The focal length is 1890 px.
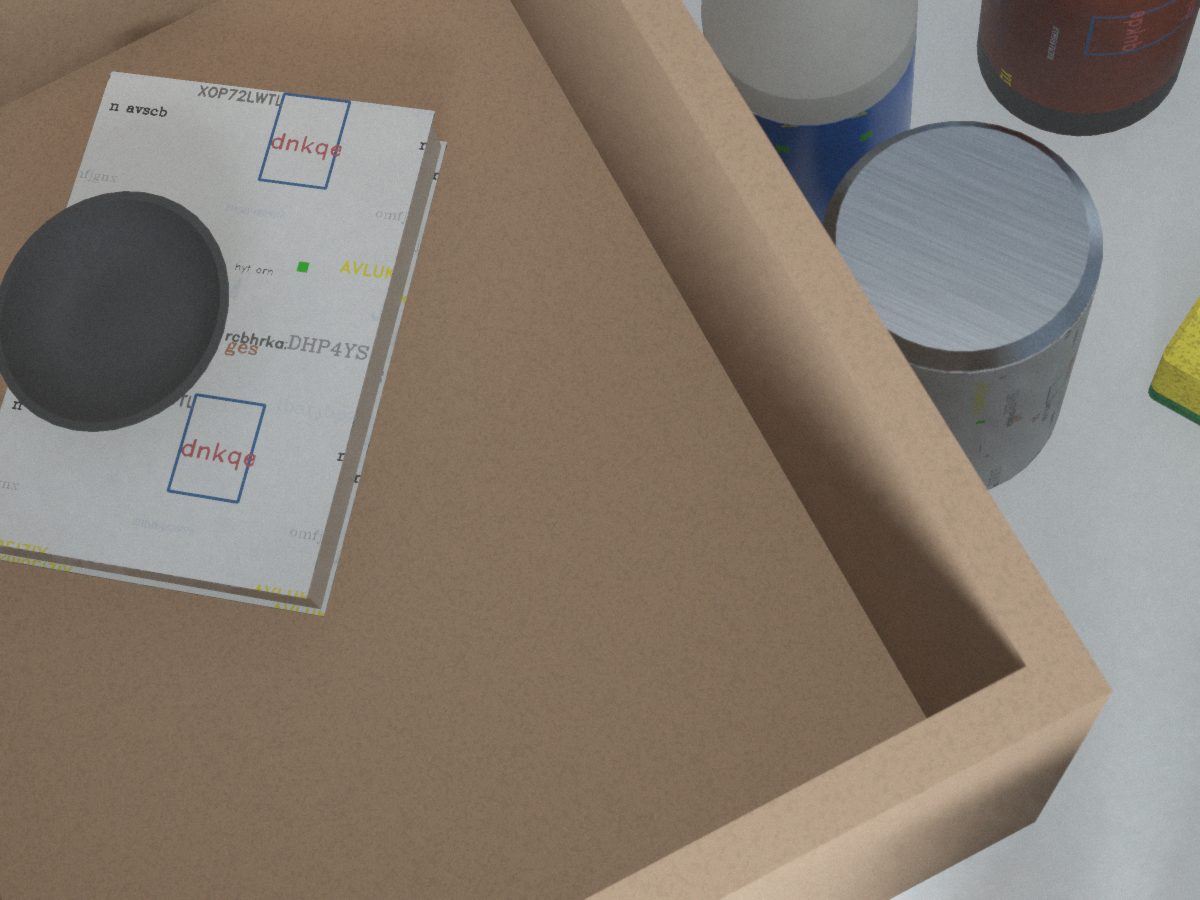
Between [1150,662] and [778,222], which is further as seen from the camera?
[1150,662]

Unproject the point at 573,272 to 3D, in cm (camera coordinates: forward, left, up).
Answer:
(62.8, 0.9, 5.9)

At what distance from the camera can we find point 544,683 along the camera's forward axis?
581 millimetres

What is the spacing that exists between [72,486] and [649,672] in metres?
0.192

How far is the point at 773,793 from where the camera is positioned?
56.1 cm

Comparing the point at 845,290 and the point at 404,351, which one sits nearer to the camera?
the point at 845,290

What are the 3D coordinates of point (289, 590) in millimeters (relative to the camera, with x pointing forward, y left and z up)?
(579, 95, -43)

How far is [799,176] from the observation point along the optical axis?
571 millimetres

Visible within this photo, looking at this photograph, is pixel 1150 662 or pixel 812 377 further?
pixel 1150 662

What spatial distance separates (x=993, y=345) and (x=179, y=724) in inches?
10.96

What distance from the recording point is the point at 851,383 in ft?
1.402

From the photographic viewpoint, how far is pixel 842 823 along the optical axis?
391mm

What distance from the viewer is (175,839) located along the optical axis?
1.897 feet

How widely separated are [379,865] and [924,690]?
17.1 cm

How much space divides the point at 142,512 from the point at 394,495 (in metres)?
0.079

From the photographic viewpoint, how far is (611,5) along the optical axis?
19.00 inches

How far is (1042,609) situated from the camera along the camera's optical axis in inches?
15.82
